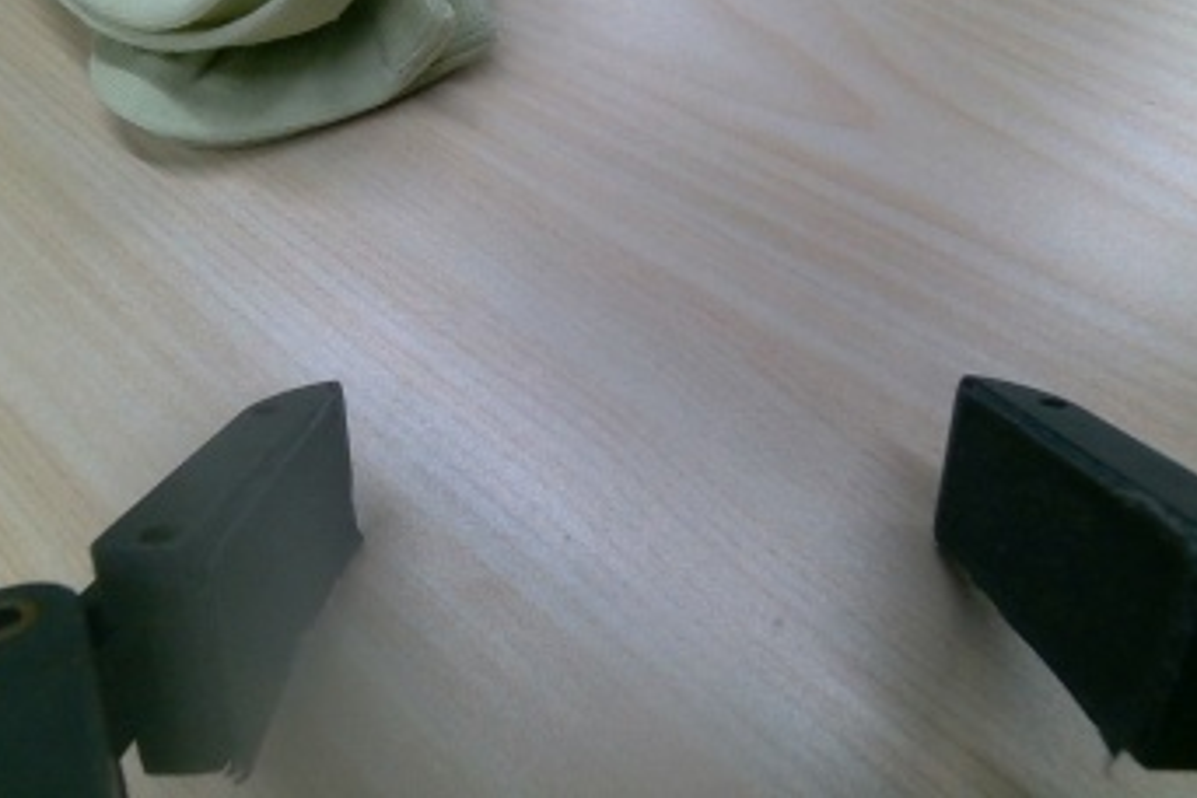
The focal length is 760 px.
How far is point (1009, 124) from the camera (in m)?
0.139
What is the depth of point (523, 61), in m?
0.147
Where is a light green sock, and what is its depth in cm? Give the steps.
Pixel: (239, 96)
Edge pixels: (115, 110), (485, 3)
Span in pixels = √((485 − 115)² + (110 − 3)²) = 385 px
Real span ≈ 6.9 cm
Distance = focal length × real span ÷ span in pixels = 760 × 6.9 ÷ 385 = 13.6 cm
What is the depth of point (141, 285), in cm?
12.2
